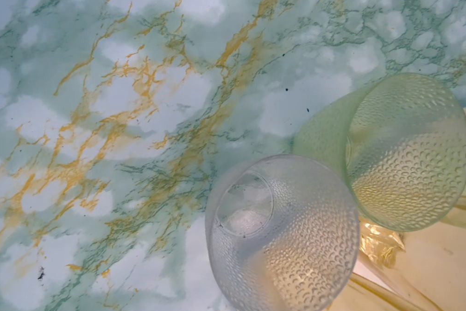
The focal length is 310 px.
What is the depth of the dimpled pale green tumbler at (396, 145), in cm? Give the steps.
Real size ≈ 7.5 cm
Endpoints: (353, 193), (447, 89)
Apparent size = sqrt((447 - 353)^2 + (193 - 89)^2) = 140 px
Distance = focal length * real size / apparent size = 310 * 7.5 / 140 = 16.6 cm
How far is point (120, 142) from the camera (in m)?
0.227
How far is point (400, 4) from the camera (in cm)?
27.0
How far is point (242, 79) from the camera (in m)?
0.244
